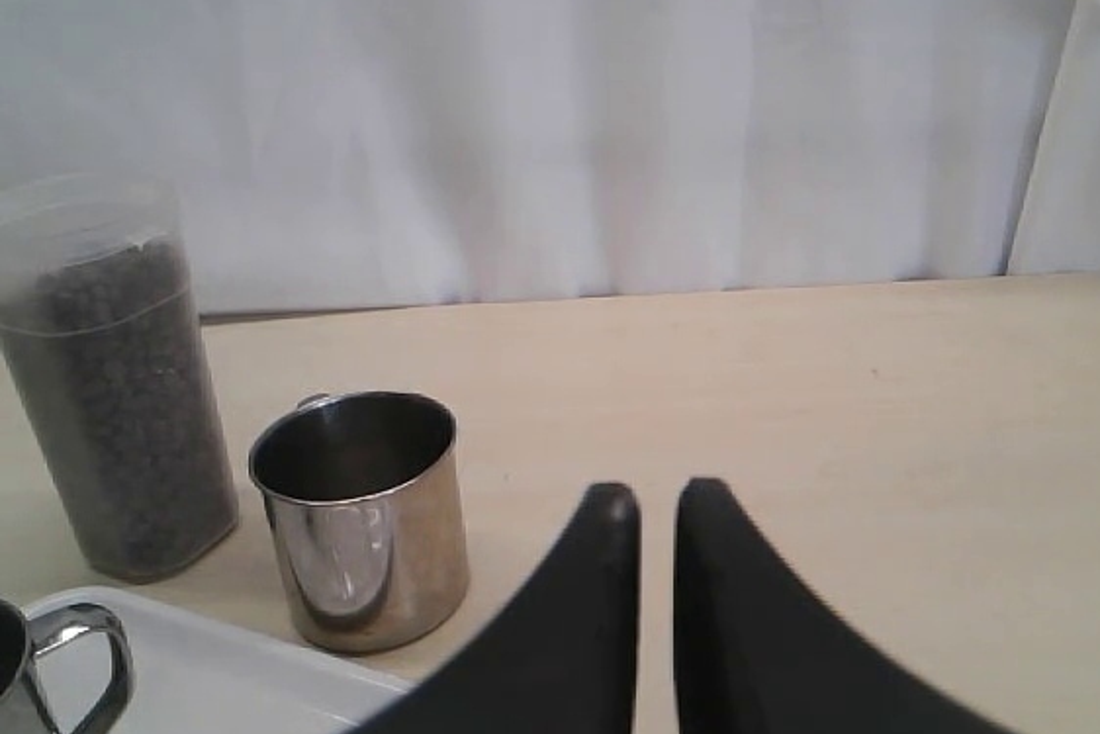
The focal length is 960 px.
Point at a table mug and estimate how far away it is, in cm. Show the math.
Position in the image: (355, 472)
Endpoints: (347, 394), (370, 651)
Size in the image = √((370 - 347)² + (651 - 394)²) = 258 px
True size ≈ 11.1 cm
Depth = focal length × true size / size in the image = 960 × 11.1 / 258 = 41.3 cm
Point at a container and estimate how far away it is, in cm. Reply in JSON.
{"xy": [102, 345], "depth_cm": 39.4}
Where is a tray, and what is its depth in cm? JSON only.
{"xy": [231, 701], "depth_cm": 38.2}
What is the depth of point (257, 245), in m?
0.694
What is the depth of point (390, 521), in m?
0.377
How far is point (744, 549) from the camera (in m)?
0.096
